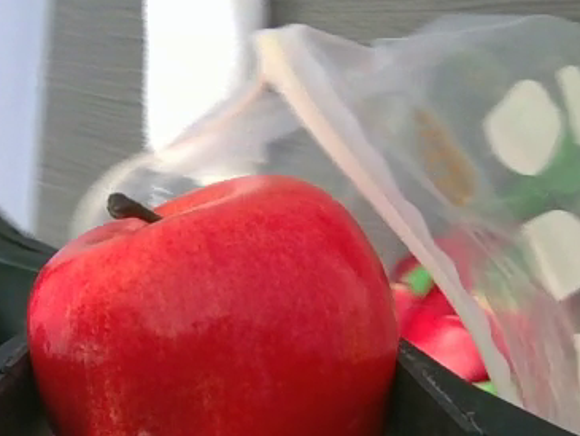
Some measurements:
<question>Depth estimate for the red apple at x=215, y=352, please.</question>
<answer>About 9.9 centimeters</answer>
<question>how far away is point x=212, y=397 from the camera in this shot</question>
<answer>About 9.8 centimeters</answer>
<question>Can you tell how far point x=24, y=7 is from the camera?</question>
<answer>About 66.5 centimeters</answer>
